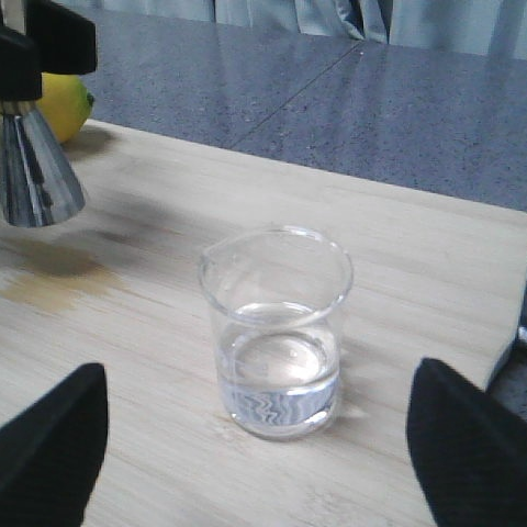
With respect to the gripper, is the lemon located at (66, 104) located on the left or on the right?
Left.

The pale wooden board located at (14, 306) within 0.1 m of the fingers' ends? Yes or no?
No.

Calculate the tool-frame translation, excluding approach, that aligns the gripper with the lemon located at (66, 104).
Left by 0.125 m, then up by 0.037 m.

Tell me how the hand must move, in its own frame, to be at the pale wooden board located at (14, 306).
Left by 0.112 m, then down by 0.037 m, then forward by 0.121 m.

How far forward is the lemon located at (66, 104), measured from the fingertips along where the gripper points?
0.260 m.

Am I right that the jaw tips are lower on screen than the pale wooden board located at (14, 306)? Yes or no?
Yes.

